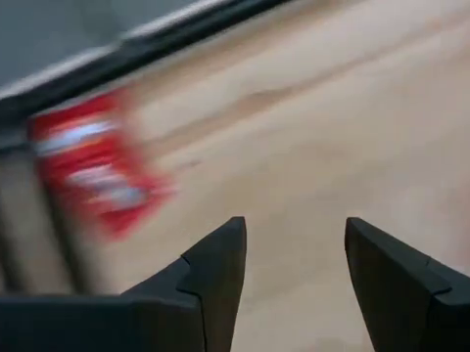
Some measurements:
| measured fingertip distance to the red packet at column 93, row 170 | 251 millimeters |
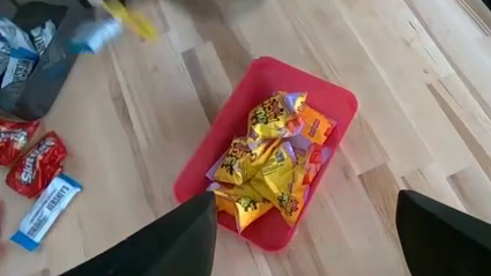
| measured fingertip distance to the red packet at column 36, row 166 | 427 millimeters |
